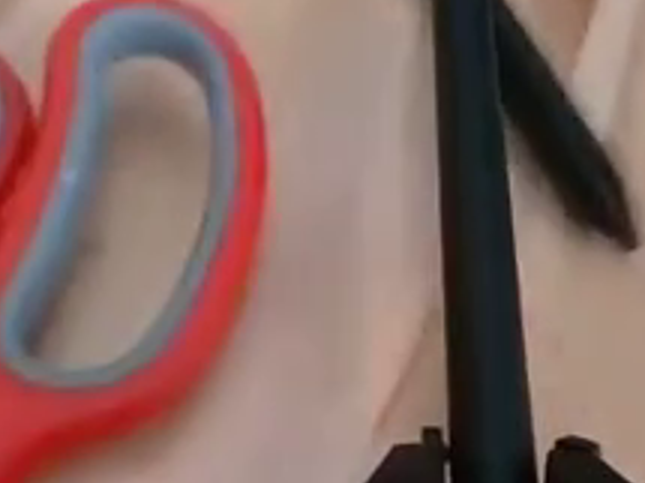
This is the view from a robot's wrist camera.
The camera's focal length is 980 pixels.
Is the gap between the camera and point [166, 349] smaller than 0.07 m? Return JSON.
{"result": false}
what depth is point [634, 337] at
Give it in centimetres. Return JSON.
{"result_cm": 14.7}
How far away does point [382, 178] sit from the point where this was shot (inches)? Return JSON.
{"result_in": 6.3}
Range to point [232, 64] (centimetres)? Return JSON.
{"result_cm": 15.0}
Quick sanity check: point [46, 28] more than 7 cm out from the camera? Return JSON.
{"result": true}
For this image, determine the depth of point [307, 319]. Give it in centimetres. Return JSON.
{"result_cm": 14.2}
